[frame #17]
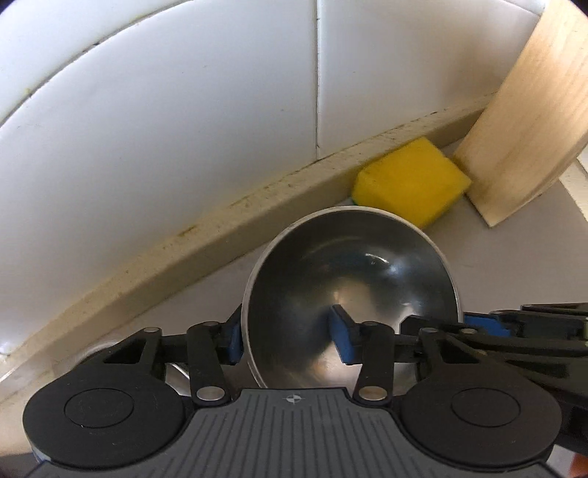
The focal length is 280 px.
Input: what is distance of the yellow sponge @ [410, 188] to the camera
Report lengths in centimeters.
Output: 17
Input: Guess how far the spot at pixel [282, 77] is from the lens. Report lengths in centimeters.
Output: 12
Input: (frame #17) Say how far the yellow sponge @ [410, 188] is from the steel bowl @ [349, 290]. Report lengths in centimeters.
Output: 8
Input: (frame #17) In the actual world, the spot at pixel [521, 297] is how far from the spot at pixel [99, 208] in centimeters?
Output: 31
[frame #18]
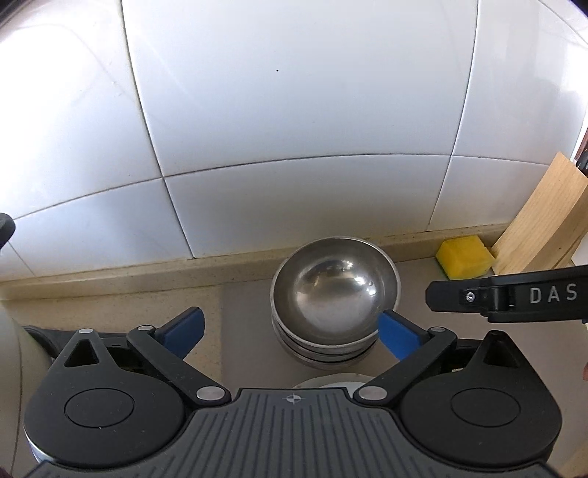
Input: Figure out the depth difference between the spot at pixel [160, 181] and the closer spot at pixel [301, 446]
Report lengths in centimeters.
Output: 21
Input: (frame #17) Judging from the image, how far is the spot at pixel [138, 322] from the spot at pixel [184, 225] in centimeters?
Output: 9
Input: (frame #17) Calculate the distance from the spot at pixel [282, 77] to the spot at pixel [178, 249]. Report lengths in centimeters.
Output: 12
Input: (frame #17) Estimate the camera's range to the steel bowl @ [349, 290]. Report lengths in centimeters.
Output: 16
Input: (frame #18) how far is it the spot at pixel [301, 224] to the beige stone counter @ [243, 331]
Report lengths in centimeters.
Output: 15
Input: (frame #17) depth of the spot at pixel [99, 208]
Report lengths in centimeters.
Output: 12
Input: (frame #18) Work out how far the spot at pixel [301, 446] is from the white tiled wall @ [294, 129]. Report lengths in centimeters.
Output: 25
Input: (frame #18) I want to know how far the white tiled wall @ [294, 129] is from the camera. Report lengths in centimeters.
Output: 24
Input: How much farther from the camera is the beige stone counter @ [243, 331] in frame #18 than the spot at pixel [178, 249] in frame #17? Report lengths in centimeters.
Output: 15
